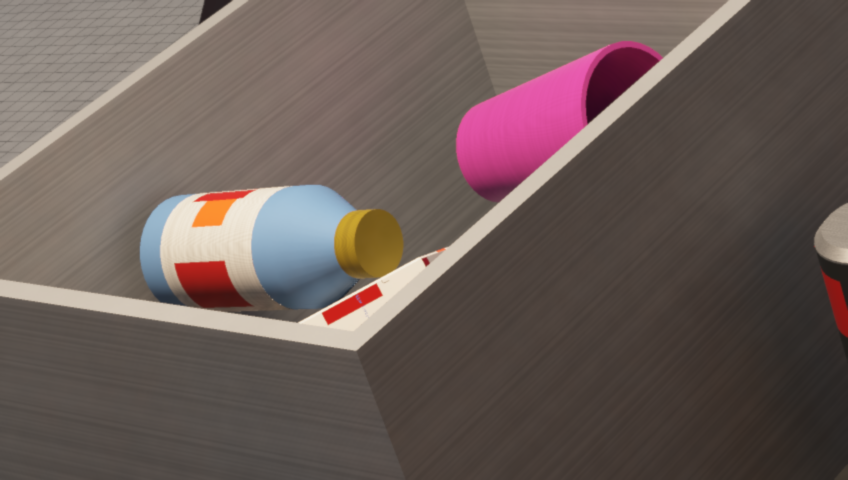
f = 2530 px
[request] How far does point (426, 324) lie from the point of view of this shot? [inches]
[reply] 35.8 inches
[request] What's the z-distance of point (388, 309) from the camera? [inches]
[reply] 35.5 inches
[request] Find the distance between point (846, 378) and the camera. [inches]
[reply] 43.9 inches
[request] Less than 30 inches between the lens and the bottle at (265, 249)?
[reply] No
[request] How far into the scene is point (147, 399), counting from the camera? [inches]
[reply] 38.9 inches
